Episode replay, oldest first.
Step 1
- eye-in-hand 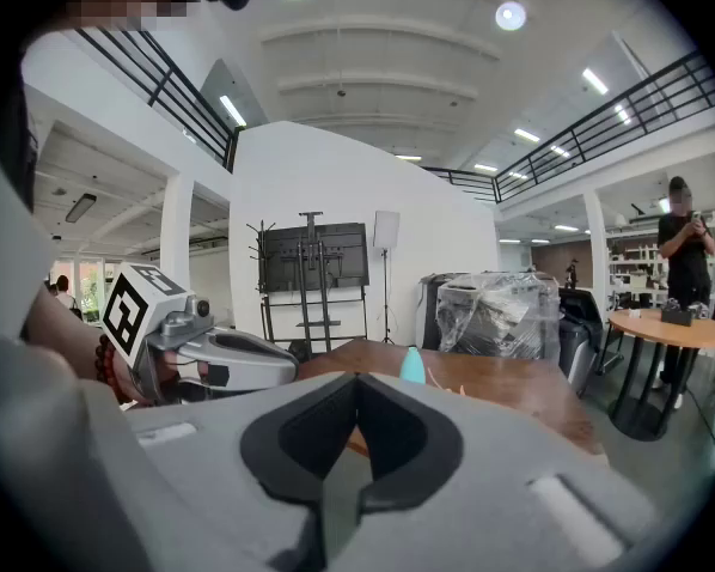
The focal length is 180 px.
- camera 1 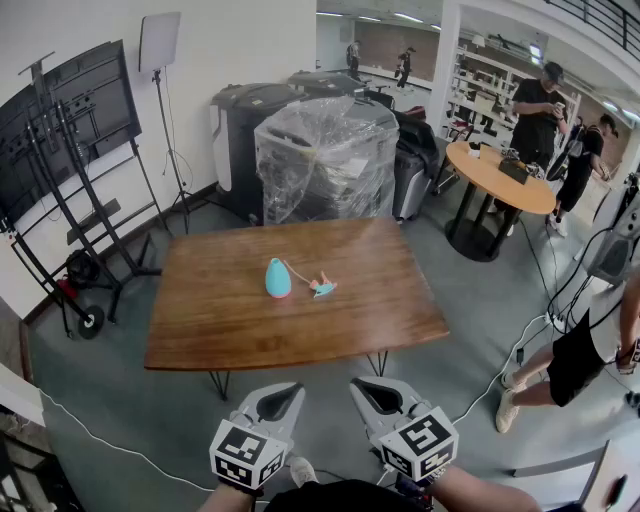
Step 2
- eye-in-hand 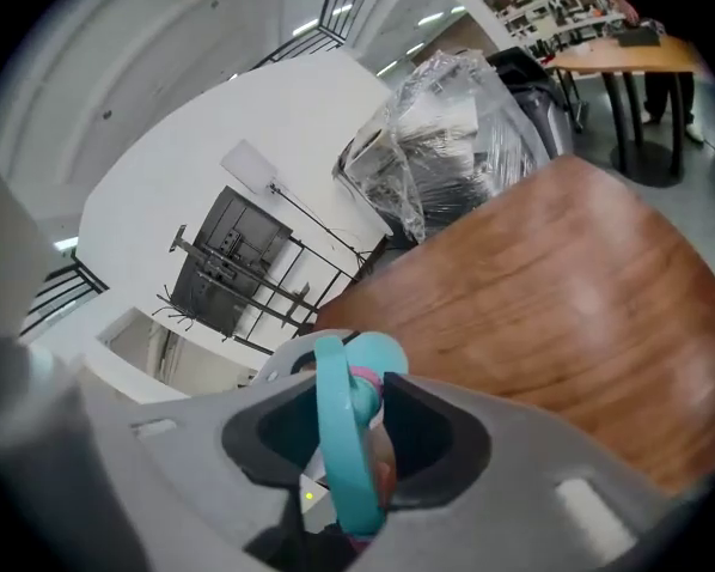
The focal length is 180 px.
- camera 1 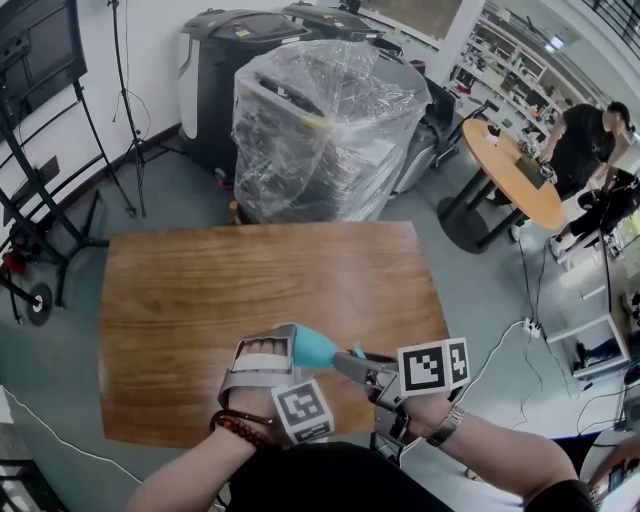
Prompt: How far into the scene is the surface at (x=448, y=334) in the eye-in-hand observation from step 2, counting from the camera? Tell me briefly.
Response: The surface at (x=448, y=334) in the eye-in-hand observation from step 2 sits about 0.29m away.

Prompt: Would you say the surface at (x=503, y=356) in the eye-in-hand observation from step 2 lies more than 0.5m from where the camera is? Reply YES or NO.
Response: NO

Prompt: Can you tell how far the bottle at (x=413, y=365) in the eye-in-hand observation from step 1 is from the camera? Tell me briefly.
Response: Somewhere near 0.48m.

